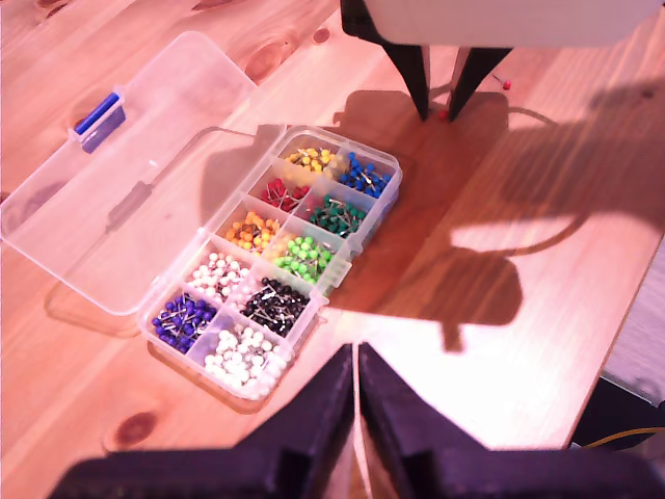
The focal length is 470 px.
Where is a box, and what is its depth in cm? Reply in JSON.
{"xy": [151, 181], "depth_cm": 25.4}
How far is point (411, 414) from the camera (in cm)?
9.0
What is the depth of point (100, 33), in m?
0.323
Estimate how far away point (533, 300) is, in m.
0.199
